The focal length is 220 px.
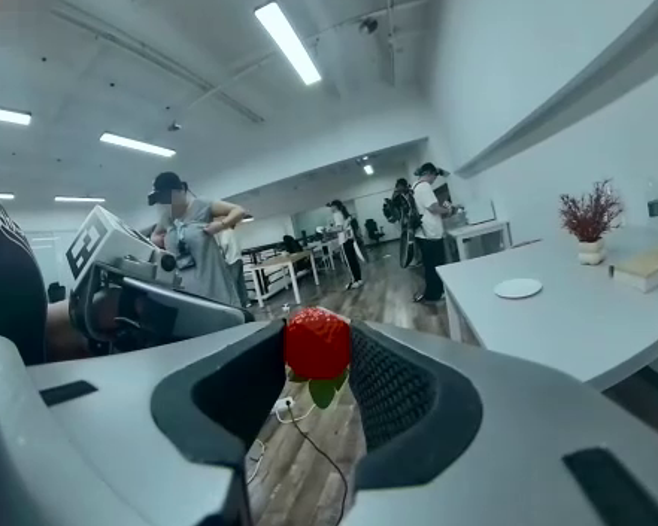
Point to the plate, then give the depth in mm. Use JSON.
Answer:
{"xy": [519, 289], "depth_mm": 608}

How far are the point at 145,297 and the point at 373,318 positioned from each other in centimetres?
252.2

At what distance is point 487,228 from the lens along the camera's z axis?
77.54 inches

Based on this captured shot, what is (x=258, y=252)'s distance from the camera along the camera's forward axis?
443.1 centimetres

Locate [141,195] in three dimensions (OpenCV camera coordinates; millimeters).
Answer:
(-4125, -1290, 3865)

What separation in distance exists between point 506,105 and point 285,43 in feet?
6.25

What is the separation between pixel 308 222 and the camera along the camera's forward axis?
16.074 feet

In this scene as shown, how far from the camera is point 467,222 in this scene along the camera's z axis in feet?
7.46

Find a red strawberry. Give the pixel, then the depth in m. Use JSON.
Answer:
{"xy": [317, 343], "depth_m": 0.106}

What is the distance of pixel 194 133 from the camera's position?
337.3 centimetres

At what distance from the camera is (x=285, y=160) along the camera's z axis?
3483 mm

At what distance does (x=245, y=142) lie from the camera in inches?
141.61

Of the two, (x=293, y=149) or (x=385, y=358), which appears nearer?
(x=385, y=358)

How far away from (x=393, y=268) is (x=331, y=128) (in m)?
2.83

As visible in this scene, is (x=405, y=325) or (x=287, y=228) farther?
(x=287, y=228)

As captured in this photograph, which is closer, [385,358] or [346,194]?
[385,358]

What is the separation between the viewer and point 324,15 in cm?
136.4

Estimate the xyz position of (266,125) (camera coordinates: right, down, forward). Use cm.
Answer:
(-112.6, -242.0, 342.9)

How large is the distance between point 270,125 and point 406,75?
2442 millimetres
